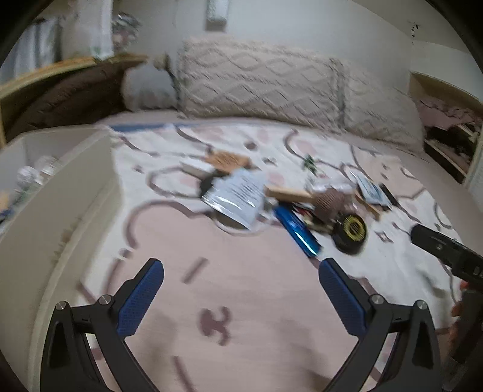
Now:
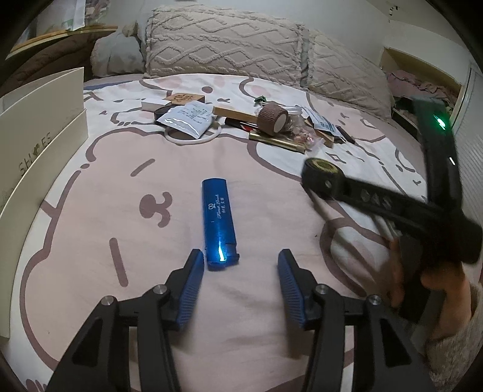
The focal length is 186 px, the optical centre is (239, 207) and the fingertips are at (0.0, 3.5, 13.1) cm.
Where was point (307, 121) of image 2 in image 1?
[357, 193]
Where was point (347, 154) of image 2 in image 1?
[394, 227]
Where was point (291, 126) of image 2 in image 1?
[344, 206]
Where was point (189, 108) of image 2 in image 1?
[238, 183]
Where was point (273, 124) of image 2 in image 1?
[330, 212]
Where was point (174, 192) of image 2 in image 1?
[233, 307]
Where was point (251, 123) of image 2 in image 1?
[305, 204]
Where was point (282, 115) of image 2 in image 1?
[339, 201]
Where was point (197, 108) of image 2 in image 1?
[247, 183]
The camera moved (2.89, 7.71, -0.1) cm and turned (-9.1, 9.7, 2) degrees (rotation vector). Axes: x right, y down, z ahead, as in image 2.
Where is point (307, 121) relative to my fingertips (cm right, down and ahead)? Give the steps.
Match in image 1: (357, 193)
Lens distortion: too large to triangulate
Estimated depth ≈ 28.5 cm
Right of the camera ≈ 11.9 cm
Down from the camera ≈ -15.1 cm
Offset = (right, down, depth) − fingertips = (11.9, -15.1, 28.5) − (0.0, 3.5, 13.1) = (11.9, -18.6, 15.4) cm
Would the fingertips close on that exact spot? no
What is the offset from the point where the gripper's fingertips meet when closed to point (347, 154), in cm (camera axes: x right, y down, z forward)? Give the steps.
Match in image 1: (394, 227)
Lens distortion: too large to triangulate
Estimated depth ≈ 26.6 cm
Right of the camera ≈ 18.3 cm
Down from the camera ≈ -9.0 cm
Offset = (right, down, depth) − fingertips = (18.3, -9.0, 26.6) − (0.0, 3.5, 13.1) = (18.3, -12.5, 13.5) cm
Would the fingertips close on that exact spot? no
